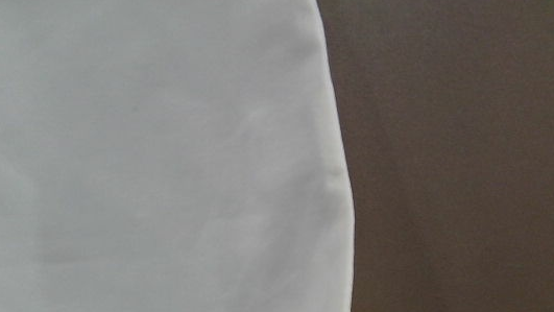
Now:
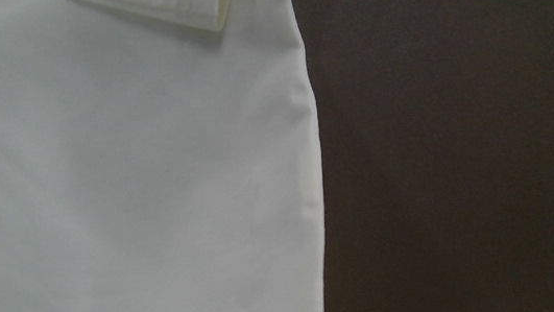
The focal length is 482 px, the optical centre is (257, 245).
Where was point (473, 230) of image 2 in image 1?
[515, 205]
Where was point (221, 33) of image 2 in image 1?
out of view
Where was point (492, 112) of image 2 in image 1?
[541, 63]
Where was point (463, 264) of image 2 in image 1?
[503, 247]
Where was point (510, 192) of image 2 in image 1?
out of view
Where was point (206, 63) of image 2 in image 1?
out of view
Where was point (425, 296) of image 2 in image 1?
[455, 286]
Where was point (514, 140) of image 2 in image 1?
out of view
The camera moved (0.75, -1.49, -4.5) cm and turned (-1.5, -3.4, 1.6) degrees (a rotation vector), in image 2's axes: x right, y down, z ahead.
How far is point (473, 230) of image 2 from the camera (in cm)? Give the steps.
In image 1: (515, 205)
Lens distortion: small
With the camera's turn undone = (515, 205) rotated by (1.5, 3.4, -1.6) degrees = (552, 183)
Parallax in x = 552 − 473 = 79 px
Pixels from centre = 552 − 257 = 295 px
Depth = (focal length × move right − pixels from centre × move ahead) ÷ parallax = (482 × 0.75 − 295 × (-4.5)) ÷ 79 = (361.5 − (-1327.5)) ÷ 79 = 1689 ÷ 79 = 21.4 cm
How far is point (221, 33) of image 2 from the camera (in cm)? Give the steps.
In image 1: out of view, so can't triangulate
Estimated depth ≈ 22.8 cm
